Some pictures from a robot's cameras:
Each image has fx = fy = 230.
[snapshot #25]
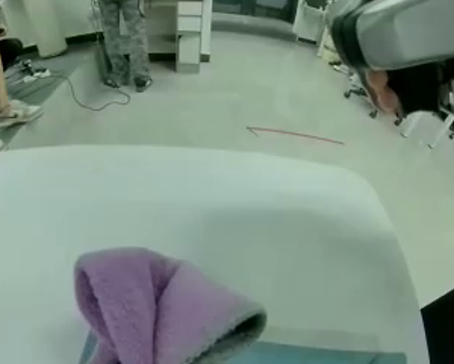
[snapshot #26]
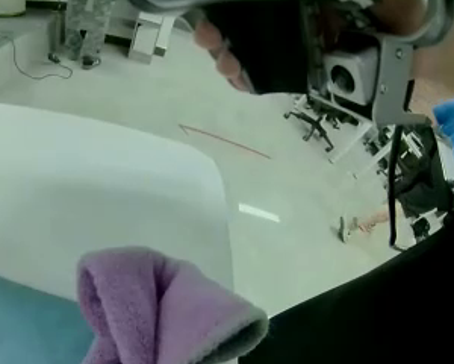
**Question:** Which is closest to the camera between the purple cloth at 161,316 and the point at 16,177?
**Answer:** The purple cloth at 161,316

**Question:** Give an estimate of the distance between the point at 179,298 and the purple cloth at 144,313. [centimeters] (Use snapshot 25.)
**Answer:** About 1.7 cm

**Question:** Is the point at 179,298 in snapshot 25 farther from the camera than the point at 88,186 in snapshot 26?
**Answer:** No

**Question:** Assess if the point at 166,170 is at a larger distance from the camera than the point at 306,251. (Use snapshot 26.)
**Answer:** No

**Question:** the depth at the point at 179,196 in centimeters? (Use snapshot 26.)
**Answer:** About 19.4 cm

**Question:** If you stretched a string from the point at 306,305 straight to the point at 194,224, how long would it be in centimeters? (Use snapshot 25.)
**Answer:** About 9.9 cm

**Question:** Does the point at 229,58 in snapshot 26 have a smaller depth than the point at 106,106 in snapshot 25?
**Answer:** Yes

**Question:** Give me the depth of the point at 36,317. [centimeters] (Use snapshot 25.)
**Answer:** About 9.2 cm

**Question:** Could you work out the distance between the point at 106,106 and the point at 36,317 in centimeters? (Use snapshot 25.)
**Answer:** About 187.5 cm

